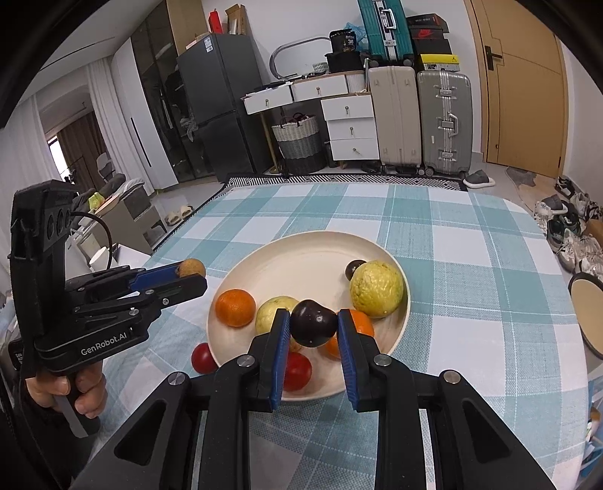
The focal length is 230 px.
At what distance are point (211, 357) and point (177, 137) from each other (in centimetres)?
302.4

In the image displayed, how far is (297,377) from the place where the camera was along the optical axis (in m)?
0.16

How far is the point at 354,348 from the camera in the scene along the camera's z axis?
0.289 feet

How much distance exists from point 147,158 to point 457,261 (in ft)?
12.54

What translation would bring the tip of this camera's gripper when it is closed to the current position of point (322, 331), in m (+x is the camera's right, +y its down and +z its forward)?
(0.004, 0.002, -0.007)

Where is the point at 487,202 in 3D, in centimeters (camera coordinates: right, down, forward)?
(31.8, -10.4, 31.9)

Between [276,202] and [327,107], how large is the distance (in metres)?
1.45

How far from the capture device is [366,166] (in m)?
1.71

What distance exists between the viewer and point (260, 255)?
0.29 metres

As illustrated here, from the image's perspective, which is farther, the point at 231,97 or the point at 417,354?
the point at 231,97

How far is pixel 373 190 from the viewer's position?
0.42m

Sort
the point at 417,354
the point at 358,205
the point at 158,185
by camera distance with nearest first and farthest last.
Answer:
the point at 417,354 → the point at 358,205 → the point at 158,185

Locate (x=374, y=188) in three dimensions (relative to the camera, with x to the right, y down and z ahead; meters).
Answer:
(0.120, -0.140, 0.422)

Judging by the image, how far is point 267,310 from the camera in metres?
0.19

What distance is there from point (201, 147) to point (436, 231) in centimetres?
269.0

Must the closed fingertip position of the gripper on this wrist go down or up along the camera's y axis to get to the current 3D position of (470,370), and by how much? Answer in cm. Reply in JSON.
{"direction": "down", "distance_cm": 6.1}

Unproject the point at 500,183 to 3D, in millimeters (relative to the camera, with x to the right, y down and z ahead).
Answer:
(1467, -598, 1281)

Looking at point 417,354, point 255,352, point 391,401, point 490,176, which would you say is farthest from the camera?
point 490,176

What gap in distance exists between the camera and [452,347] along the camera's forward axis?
0.575ft

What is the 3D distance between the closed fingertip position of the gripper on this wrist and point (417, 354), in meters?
0.12

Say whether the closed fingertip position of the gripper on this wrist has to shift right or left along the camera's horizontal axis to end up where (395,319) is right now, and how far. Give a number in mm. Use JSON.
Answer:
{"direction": "right", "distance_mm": 76}

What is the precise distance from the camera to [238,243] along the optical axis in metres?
0.37

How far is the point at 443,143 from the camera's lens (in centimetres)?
130.1

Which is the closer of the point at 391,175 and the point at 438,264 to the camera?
the point at 438,264

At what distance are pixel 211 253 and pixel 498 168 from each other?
2.32 meters

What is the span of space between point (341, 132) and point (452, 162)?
0.87 m
